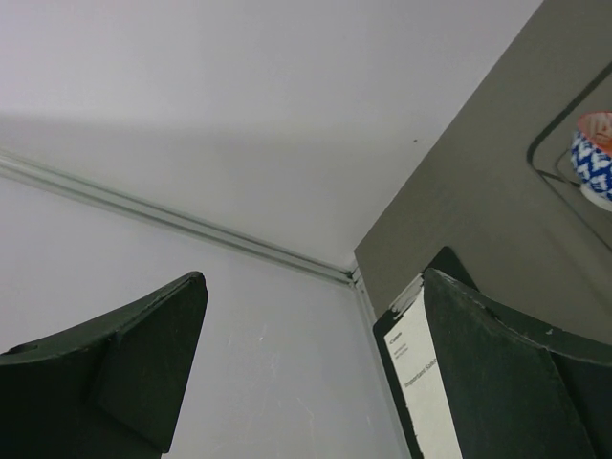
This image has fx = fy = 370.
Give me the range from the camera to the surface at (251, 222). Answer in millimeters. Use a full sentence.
Relative to the camera, the surface at (251, 222) sits at a depth of 770 millimeters.
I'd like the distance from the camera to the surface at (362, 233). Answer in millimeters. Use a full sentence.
The distance from the camera to the surface at (362, 233) is 828 millimeters.
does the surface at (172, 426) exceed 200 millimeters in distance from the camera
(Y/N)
N
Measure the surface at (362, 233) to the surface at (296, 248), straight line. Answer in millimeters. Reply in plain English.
Straight-line distance, the surface at (362, 233) to the surface at (296, 248): 149 millimeters.
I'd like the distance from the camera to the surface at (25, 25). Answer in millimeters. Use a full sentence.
Looking through the camera, the surface at (25, 25) is about 519 millimeters away.
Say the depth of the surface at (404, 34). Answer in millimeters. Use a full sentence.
Looking through the camera, the surface at (404, 34) is about 595 millimeters away.
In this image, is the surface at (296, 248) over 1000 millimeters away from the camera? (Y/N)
N
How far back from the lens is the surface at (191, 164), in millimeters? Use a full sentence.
Seen from the camera, the surface at (191, 164) lies at a depth of 678 millimeters.
